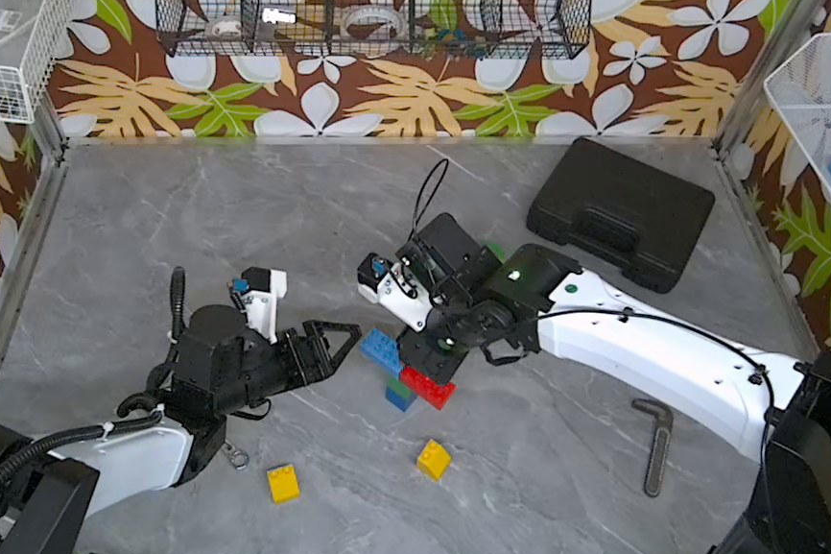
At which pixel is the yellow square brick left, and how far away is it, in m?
(284, 481), 0.846 m
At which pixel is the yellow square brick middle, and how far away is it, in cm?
(435, 459), 86.8 cm
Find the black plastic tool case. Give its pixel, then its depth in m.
(599, 194), 1.104 m
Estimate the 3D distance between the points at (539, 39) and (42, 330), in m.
0.861
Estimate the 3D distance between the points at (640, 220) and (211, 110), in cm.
72.5
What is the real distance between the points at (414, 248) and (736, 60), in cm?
79.3
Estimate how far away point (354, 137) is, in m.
1.269
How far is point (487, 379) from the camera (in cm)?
95.4
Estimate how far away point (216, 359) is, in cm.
69.5
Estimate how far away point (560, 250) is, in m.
1.080
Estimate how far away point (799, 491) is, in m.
0.441
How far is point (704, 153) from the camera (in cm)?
124.0
